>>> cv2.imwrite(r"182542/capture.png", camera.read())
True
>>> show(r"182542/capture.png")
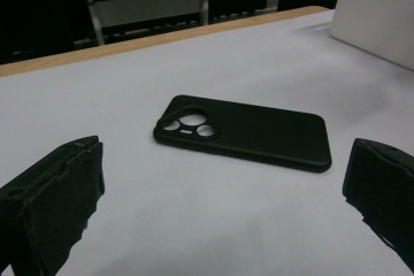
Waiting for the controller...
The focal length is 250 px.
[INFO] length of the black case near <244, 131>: 16.0 cm.
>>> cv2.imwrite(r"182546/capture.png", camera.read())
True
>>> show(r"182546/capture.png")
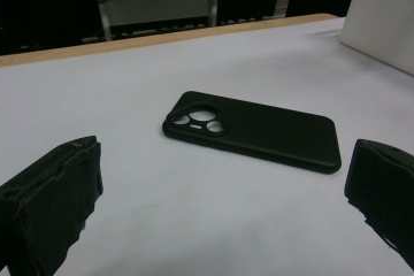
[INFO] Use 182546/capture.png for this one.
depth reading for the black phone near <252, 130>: 23.7 cm.
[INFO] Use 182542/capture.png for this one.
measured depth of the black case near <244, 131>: 24.0 cm.
